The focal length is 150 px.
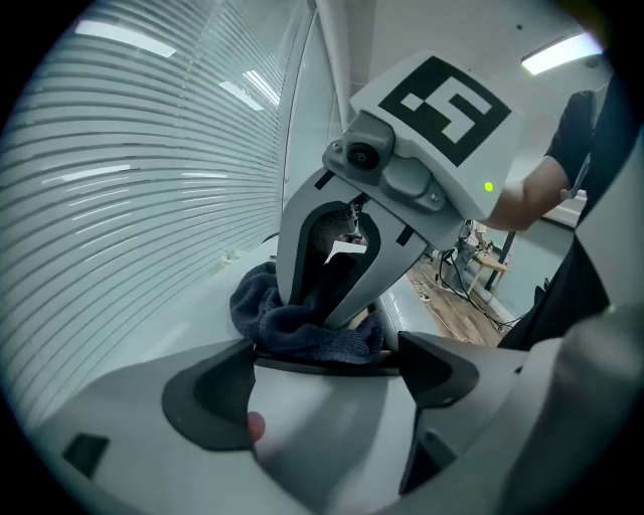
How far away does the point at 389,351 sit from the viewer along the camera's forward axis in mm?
83

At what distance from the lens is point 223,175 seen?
353mm

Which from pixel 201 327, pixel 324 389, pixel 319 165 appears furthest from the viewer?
pixel 319 165

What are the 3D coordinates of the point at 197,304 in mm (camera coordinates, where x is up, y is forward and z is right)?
(-48, 131, -134)

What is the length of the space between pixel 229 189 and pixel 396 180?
473mm

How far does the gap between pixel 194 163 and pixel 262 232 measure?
0.387 meters

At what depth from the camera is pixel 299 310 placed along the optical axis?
11.2 centimetres

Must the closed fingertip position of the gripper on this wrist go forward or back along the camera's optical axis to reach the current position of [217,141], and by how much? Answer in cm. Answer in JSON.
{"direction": "forward", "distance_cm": 18.1}

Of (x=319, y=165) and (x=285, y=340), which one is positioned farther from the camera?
(x=319, y=165)

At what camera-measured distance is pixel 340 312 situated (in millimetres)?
118

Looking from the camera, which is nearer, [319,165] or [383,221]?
[383,221]

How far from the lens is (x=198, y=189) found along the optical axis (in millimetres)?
286

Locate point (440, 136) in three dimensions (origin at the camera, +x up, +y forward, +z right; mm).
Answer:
(76, 64, 71)

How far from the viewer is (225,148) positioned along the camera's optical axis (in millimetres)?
327

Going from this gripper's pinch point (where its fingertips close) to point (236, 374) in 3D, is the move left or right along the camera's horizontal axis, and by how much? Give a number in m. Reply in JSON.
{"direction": "left", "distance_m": 0.041}

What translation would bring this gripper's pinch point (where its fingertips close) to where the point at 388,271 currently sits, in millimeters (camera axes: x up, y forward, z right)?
(44, 0, 41)

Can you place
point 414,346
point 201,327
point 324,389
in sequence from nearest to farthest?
1. point 414,346
2. point 324,389
3. point 201,327

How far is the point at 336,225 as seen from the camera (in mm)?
134

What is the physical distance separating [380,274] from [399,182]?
0.069 m

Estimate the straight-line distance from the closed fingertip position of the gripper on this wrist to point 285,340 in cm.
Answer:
3.9

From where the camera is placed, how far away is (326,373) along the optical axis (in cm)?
9.2

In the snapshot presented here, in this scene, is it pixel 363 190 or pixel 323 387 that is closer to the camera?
pixel 323 387

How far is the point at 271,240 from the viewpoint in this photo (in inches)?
12.26

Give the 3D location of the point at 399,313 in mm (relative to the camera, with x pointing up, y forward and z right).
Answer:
(-59, 150, 82)

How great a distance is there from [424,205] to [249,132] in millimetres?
579

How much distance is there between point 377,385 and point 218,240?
480 mm

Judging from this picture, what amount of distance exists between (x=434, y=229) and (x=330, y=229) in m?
0.086
